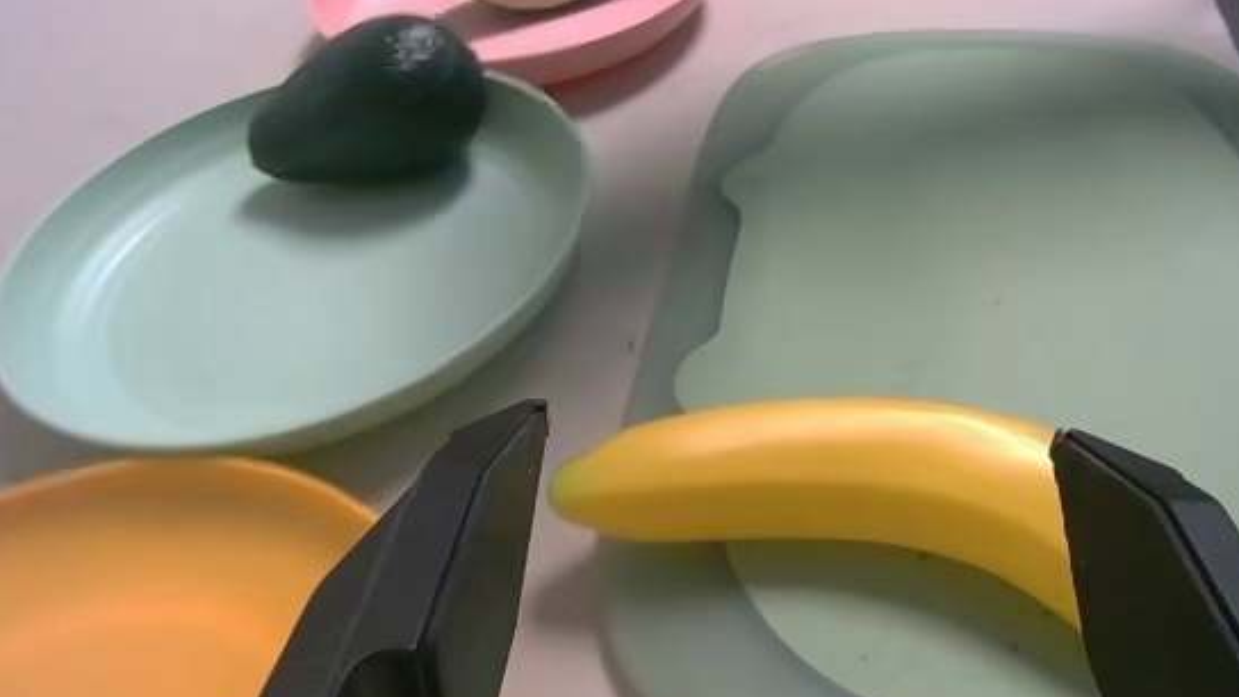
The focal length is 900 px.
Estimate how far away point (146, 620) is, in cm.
23.2
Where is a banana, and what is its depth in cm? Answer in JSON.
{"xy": [950, 481], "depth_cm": 20.7}
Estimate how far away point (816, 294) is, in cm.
29.6
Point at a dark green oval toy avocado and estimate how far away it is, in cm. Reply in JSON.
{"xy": [386, 105], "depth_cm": 32.2}
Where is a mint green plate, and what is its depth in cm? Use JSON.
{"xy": [197, 304], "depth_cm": 31.4}
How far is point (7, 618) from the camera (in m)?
0.23
